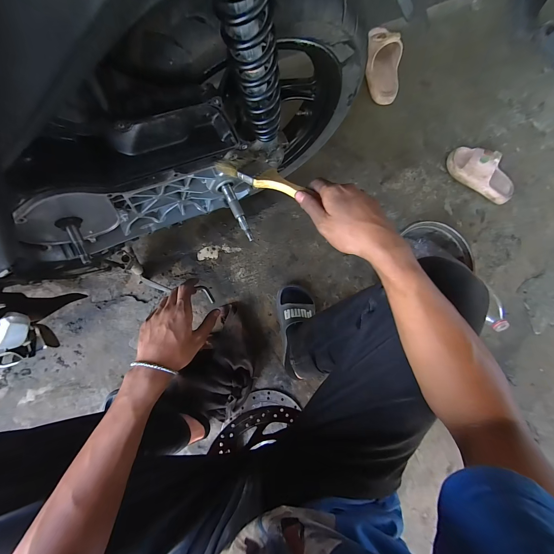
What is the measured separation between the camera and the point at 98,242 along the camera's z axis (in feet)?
1.519

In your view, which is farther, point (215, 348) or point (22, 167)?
point (215, 348)

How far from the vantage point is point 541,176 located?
2.863ft

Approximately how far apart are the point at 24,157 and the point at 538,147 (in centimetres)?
139.3

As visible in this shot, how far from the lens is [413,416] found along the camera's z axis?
1.034ft

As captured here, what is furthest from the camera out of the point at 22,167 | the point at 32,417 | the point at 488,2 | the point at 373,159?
the point at 488,2

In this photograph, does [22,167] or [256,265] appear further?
[256,265]

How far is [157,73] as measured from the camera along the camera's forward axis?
0.272m

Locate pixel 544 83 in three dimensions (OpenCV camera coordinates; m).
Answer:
(0.994, -0.719, 0.922)

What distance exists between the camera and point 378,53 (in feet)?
2.711

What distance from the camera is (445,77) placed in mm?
876

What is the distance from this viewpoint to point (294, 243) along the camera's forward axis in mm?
760

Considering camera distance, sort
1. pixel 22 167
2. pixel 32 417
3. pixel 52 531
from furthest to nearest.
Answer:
pixel 32 417 > pixel 22 167 > pixel 52 531

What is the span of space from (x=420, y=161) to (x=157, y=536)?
1.101 metres

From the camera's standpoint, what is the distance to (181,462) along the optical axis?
0.360 metres

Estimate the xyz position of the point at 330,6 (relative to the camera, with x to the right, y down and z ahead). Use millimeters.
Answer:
(64, -324, 297)

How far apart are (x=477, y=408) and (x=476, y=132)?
102.3cm

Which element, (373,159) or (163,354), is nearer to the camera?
(163,354)

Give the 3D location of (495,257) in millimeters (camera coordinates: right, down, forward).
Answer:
(729, -65, 831)

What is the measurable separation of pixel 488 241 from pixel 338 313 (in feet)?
2.277

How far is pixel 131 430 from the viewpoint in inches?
11.36

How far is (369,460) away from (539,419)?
0.840 meters

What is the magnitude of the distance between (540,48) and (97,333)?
177.2 cm
